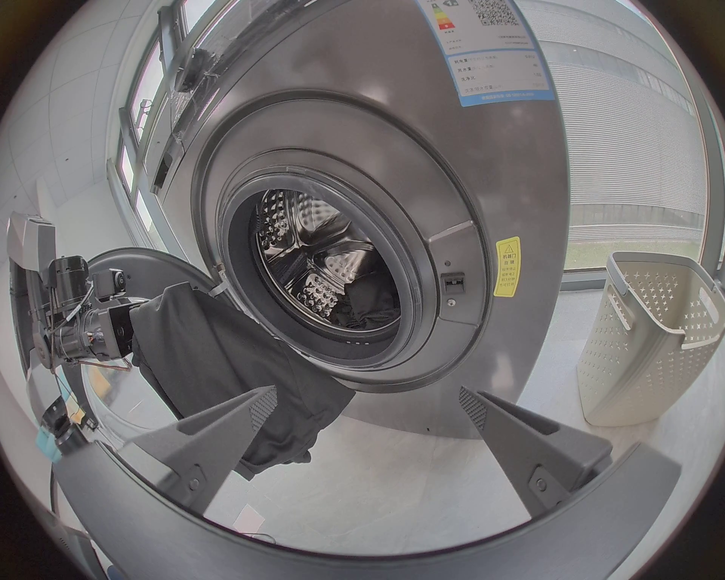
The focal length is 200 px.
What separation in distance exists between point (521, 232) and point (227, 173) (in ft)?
0.990

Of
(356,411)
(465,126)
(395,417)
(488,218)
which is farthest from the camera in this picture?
(356,411)

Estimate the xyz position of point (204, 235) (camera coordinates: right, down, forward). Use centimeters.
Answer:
(-26.9, -9.0, 27.2)

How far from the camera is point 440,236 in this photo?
151 millimetres

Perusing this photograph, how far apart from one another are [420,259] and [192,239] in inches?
15.56

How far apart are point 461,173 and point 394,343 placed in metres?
0.201

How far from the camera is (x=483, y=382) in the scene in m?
0.223

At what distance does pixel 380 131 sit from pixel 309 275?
1.668ft

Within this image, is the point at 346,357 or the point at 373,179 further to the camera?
the point at 346,357

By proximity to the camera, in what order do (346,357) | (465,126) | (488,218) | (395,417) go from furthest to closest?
(395,417), (346,357), (488,218), (465,126)

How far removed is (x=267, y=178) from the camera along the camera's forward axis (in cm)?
17.0

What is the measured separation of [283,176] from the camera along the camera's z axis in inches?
6.43

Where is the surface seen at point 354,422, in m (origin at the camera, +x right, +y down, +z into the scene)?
(-0.024, 0.395, 0.512)

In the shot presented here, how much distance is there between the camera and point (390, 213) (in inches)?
6.17

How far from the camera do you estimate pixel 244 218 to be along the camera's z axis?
252mm

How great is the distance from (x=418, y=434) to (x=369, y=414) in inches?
5.75

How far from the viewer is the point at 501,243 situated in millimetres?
127

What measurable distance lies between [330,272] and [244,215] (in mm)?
378

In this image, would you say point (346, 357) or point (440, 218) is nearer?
point (440, 218)

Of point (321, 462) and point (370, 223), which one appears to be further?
point (321, 462)

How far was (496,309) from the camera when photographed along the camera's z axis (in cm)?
15.9

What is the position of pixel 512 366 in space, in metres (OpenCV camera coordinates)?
(0.177, 0.091, 0.189)

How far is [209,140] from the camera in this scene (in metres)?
0.155
